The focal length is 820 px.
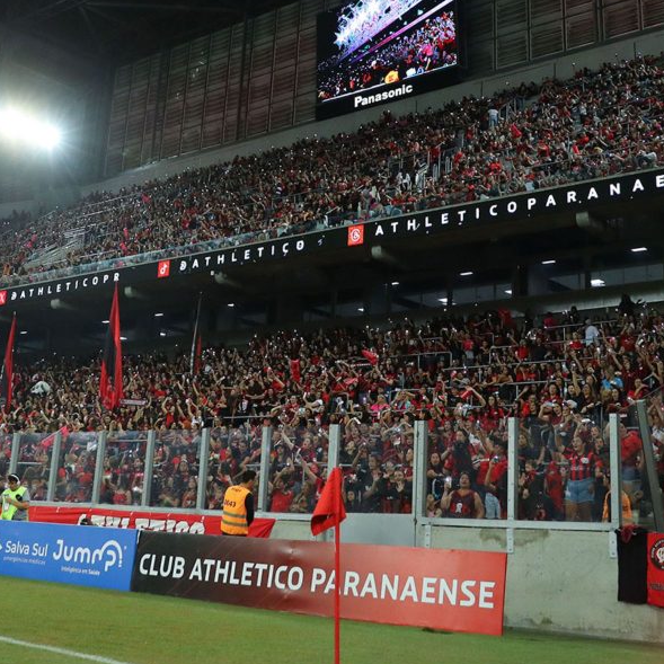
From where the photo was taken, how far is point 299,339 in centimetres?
2473

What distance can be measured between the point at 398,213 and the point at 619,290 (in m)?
6.39

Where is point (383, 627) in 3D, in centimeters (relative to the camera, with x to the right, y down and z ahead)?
(61, 348, 959)

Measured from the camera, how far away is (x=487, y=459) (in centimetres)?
1183

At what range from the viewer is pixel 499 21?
1156 inches

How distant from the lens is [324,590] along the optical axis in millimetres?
10482

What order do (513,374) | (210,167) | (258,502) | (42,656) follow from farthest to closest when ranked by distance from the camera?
(210,167) > (513,374) > (258,502) > (42,656)

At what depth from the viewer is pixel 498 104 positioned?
87.0ft

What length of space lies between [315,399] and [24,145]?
97.1 ft

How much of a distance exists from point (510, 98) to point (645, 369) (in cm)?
1345

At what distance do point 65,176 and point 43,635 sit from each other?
3669 cm

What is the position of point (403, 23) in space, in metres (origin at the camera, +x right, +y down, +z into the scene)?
(2.54, -11.04, 29.13)

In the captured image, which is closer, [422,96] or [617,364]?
[617,364]

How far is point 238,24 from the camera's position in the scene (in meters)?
36.4

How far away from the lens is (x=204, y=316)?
30.5 m

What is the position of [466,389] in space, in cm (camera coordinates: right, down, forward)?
(292, 125, 1777)

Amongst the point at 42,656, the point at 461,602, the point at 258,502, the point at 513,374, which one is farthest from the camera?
the point at 513,374

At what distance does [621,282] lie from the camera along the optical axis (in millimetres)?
22210

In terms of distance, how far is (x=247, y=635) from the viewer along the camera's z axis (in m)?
8.35

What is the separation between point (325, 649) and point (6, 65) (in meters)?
38.5

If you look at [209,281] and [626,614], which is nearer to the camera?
[626,614]

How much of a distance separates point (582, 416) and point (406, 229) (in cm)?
1053

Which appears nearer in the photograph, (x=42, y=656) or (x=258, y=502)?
(x=42, y=656)
